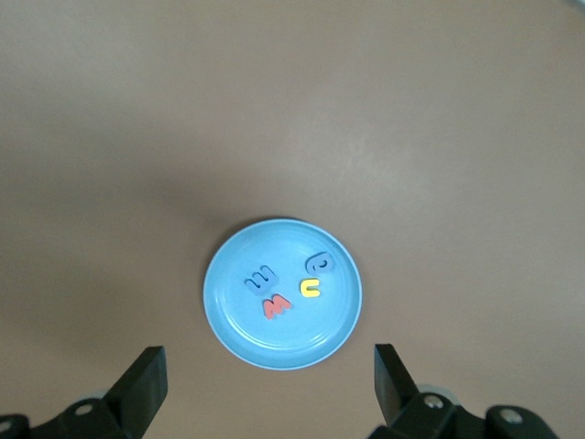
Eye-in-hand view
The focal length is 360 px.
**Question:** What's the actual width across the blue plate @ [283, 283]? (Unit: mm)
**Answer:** 195

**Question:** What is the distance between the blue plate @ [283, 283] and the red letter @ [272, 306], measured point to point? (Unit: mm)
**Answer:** 33

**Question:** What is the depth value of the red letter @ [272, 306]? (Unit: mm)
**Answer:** 453

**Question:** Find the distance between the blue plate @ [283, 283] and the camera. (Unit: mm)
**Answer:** 452

